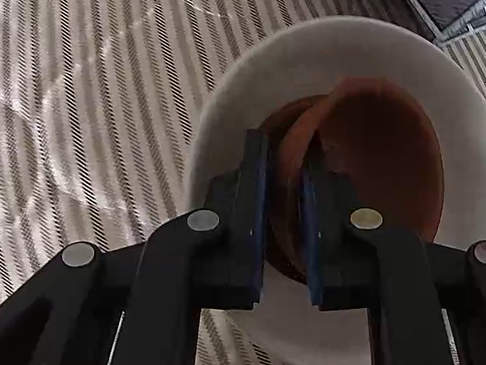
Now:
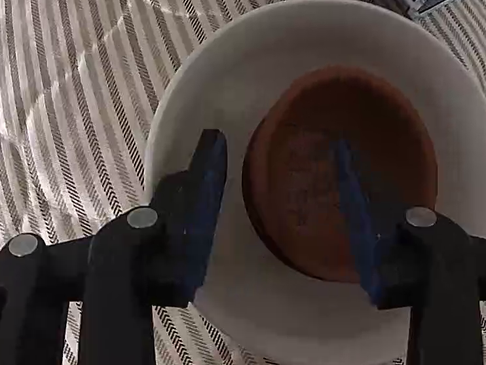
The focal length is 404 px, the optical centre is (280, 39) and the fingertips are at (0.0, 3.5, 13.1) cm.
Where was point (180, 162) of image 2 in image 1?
[228, 163]
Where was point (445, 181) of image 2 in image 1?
[455, 205]
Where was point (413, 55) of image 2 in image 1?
[438, 83]
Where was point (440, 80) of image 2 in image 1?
[460, 109]
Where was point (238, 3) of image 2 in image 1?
[270, 10]
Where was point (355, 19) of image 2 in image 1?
[390, 42]
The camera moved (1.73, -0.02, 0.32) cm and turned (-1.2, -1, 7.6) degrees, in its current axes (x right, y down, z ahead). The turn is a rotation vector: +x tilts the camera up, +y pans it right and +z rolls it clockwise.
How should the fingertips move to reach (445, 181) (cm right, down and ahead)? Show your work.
In image 1: (455, 205)
Lens distortion: too large to triangulate
Depth ≈ 13.7 cm
Right of the camera ≈ 6.2 cm
Down from the camera ≈ 5.3 cm
From the fingertips = (right, down, depth) − fingertips = (6.2, 5.3, 13.7) − (0.0, 3.5, 13.1) = (6.2, 1.8, 0.6) cm
Is that point where the fingertips would close? no
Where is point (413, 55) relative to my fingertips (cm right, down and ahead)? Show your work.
In image 1: (438, 83)
Lens distortion: too large to triangulate
Depth ≈ 14.5 cm
Right of the camera ≈ 5.0 cm
Down from the camera ≈ 0.6 cm
From the fingertips = (right, down, depth) − fingertips = (5.0, 0.6, 14.5) − (0.0, 3.5, 13.1) = (5.0, -2.9, 1.4) cm
Is that point where the fingertips would close? no
